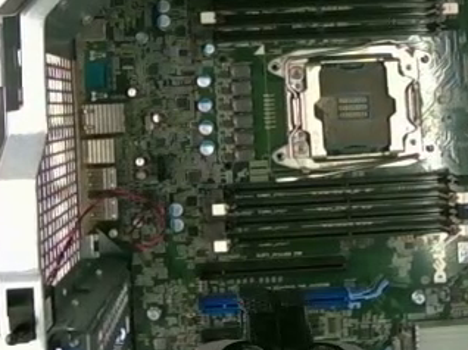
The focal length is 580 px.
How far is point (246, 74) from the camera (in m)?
0.359
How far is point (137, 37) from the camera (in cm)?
35.9
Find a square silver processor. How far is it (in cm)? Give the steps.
Location: (352, 100)
Edge pixels: (347, 49), (357, 162)
Size in the image = √((357 - 347)² + (162 - 49)²) = 113 px
Physical size ≈ 7.0 cm
Distance from the camera = focal length · physical size / size in the image = 580 · 7.0 / 113 = 35.9 cm
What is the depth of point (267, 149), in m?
0.359
